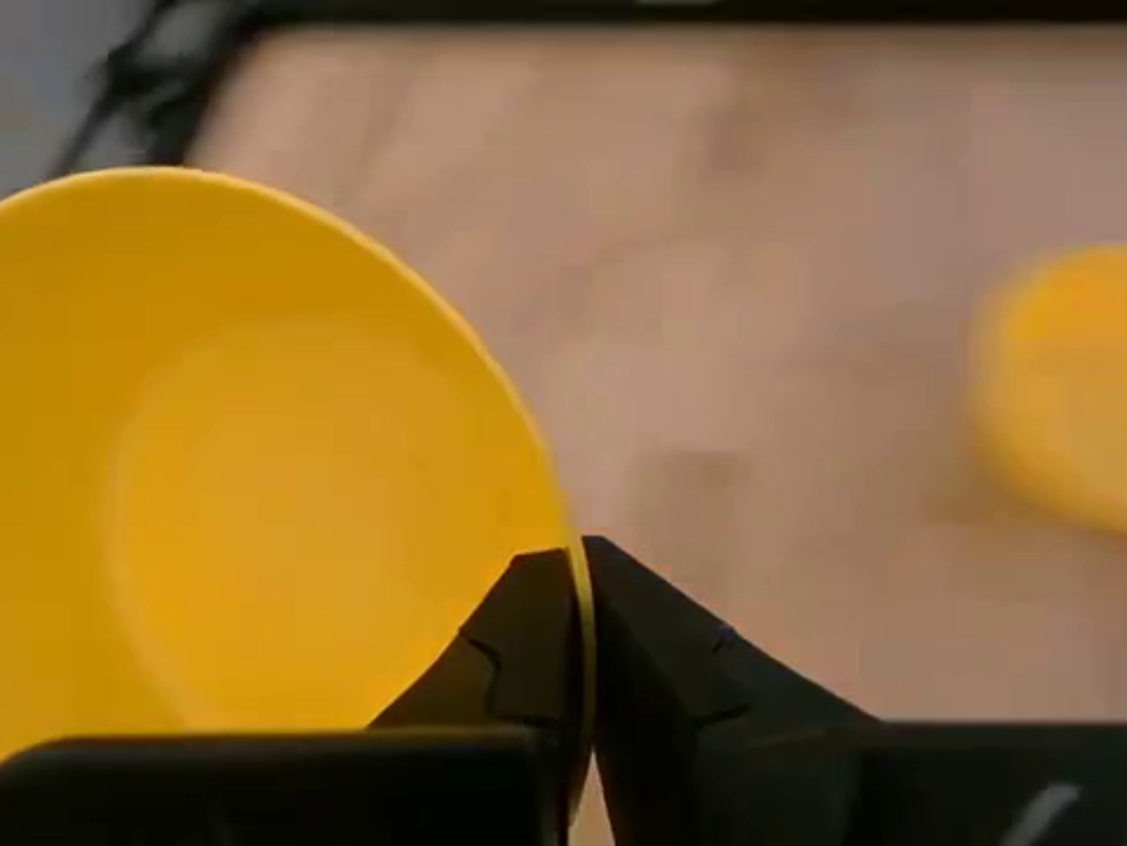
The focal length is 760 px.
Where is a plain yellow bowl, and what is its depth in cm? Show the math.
Pixel: (1107, 330)
Opposite edges: (1104, 247), (1104, 527)
Size in pixels = 527 - 247 = 280 px
True size ≈ 11.2 cm
Distance = focal length × true size / size in pixels = 760 × 11.2 / 280 = 30.4 cm
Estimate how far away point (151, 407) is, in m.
0.14
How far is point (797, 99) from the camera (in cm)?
42.2
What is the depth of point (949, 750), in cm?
3.5
